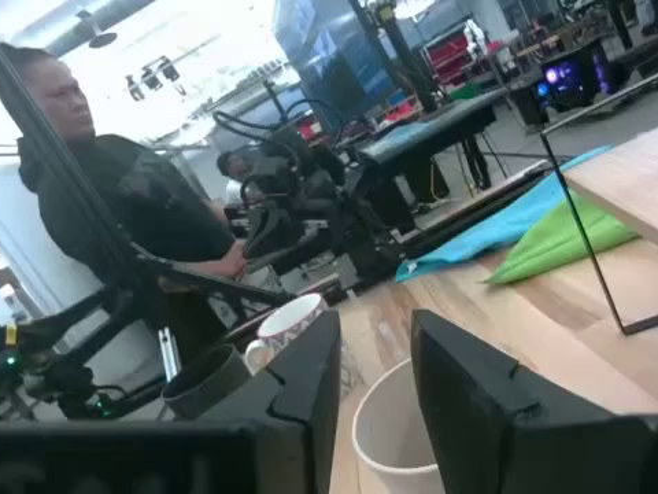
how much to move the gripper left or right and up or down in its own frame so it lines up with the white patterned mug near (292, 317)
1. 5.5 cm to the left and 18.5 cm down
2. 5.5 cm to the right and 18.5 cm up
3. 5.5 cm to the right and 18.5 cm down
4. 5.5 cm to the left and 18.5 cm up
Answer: 1
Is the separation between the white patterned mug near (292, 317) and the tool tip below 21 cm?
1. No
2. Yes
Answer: 1
